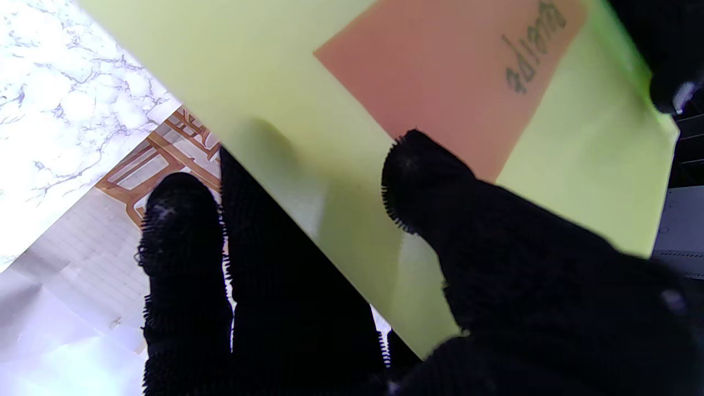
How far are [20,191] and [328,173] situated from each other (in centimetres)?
35.4

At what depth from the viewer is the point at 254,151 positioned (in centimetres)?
9.4

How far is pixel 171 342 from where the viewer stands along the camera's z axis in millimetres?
89

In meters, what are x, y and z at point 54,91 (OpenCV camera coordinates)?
(-0.233, -0.089, 0.237)

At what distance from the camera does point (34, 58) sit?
0.205 m

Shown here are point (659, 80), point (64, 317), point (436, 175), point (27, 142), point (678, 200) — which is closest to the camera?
point (436, 175)

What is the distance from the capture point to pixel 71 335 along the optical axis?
44.1cm

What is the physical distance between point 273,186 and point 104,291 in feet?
1.859

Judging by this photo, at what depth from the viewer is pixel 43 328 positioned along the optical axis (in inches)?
16.49

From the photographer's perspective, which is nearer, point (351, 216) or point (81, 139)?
point (351, 216)

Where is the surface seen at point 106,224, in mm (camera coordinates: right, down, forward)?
(-416, 40, 520)

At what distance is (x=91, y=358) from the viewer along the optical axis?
0.451 m

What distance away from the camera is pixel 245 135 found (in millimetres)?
93

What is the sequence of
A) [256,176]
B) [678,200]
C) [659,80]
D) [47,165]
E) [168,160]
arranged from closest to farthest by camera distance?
[256,176], [659,80], [47,165], [168,160], [678,200]

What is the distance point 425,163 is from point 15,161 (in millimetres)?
355

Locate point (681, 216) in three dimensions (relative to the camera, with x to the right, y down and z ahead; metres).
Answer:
(2.020, 0.088, 1.764)

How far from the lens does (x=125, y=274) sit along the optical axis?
517 millimetres

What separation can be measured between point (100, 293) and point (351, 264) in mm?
574

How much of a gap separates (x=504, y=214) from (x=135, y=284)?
2.064 ft

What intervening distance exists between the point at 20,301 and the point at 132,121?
0.309 meters

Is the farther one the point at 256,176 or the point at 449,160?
the point at 256,176

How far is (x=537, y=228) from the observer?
0.050 m

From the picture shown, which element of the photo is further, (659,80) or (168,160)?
(168,160)
